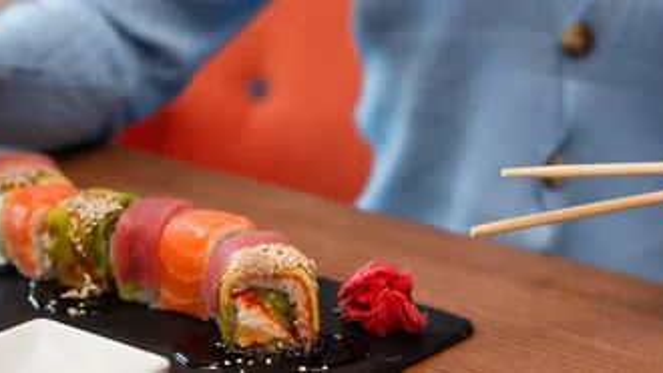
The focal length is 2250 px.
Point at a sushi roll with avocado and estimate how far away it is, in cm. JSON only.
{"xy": [85, 237], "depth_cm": 104.7}
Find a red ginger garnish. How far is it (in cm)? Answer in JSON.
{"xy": [380, 299], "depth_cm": 101.4}
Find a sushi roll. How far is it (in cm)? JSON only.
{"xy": [264, 295], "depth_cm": 99.0}
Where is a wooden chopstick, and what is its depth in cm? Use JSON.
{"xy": [577, 211], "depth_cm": 101.8}
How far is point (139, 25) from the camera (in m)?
1.317
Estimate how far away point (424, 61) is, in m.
1.339
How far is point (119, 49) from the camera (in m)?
1.310
